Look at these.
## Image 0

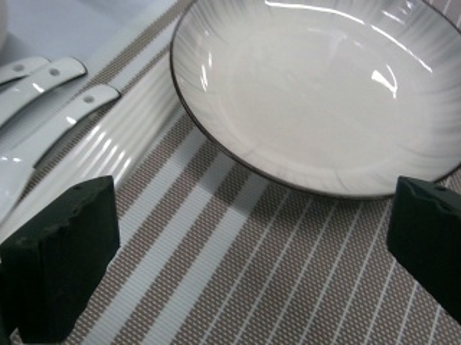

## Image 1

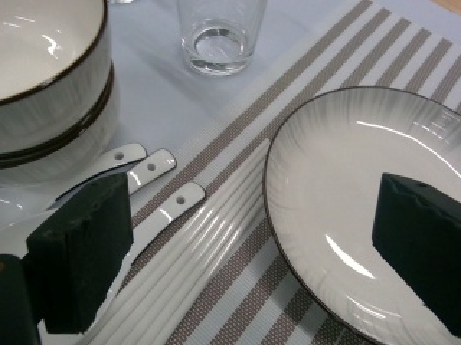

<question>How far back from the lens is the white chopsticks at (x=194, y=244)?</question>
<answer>Looks like 202 mm.</answer>
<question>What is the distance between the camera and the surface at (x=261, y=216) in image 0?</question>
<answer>The camera is 169 mm from the surface at (x=261, y=216) in image 0.</answer>
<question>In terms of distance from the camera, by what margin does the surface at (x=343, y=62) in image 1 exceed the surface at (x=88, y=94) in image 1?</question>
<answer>The gap is 147 mm.</answer>
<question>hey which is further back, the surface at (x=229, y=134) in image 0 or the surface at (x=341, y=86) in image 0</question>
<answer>The surface at (x=341, y=86) in image 0 is deeper.</answer>
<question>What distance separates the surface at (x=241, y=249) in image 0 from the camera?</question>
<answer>The depth is 160 mm.</answer>
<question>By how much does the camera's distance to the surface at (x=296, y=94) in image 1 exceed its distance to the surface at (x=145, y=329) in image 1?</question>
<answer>Around 92 mm deeper.</answer>
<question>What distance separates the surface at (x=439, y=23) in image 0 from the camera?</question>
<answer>204 mm, roughly.</answer>
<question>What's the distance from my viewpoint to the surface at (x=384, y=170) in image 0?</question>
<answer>172 mm.</answer>
